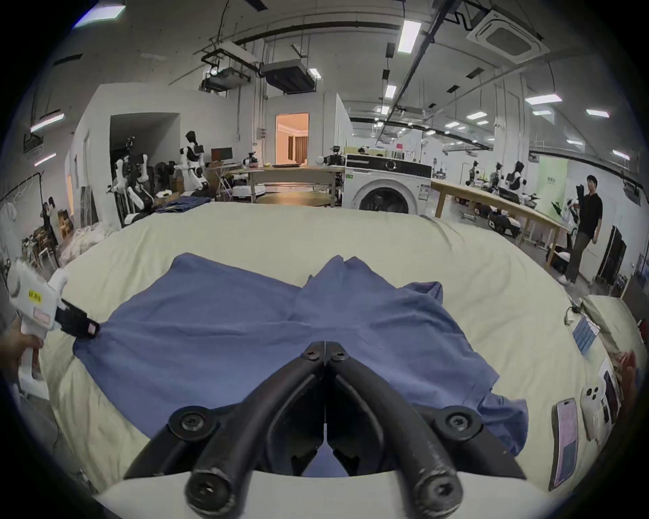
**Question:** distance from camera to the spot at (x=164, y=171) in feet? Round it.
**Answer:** 10 feet

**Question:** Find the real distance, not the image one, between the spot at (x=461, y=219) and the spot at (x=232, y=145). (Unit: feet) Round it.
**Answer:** 22 feet

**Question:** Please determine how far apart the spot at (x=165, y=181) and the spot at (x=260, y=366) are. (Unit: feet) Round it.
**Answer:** 16 feet

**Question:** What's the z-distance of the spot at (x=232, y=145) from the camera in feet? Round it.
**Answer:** 16 feet

